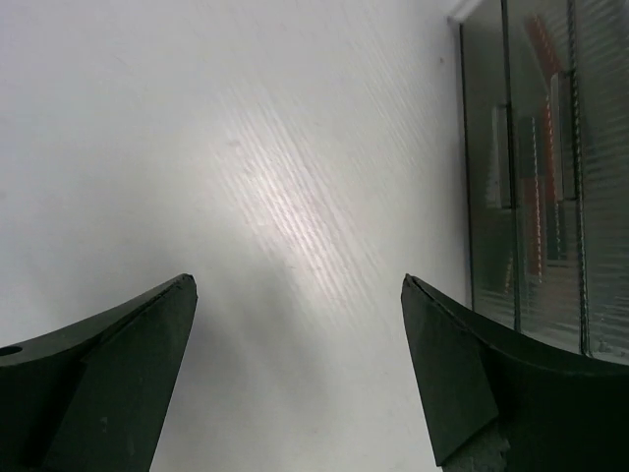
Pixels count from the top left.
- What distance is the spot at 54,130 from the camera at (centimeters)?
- Maybe 24.8 centimeters.
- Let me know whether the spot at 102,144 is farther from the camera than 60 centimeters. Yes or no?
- no
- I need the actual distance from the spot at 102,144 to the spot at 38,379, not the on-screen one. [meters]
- Straight line: 0.229 meters.
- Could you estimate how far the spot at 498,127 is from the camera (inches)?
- It's about 10.5 inches away.
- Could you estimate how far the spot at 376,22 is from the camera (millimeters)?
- About 296 millimeters.
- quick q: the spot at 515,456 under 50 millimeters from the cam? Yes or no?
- no
